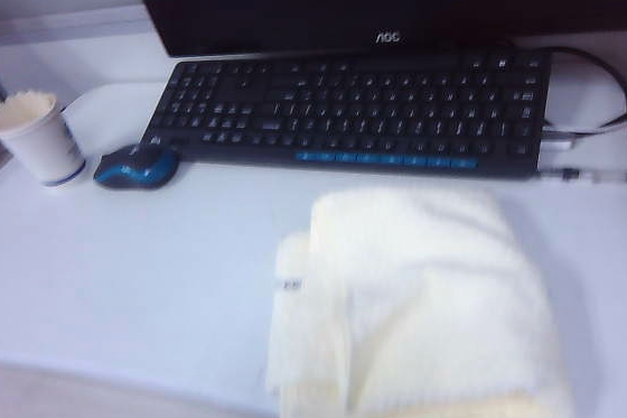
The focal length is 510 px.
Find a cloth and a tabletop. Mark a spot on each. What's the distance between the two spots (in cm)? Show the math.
Cloth: pixel (415, 312), depth ≈ 32.9 cm
Tabletop: pixel (137, 278), depth ≈ 47.5 cm
Gap across the image ≈ 23.6 cm
Depth gap = 47.5 − 32.9 = 14.6 cm
Straight-line distance = √(gap across the image² + depth gap²) = √(23.6² + 14.6²) = 27.8 cm
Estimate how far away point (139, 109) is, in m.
0.70
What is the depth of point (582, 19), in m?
0.44
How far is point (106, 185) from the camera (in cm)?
57.0
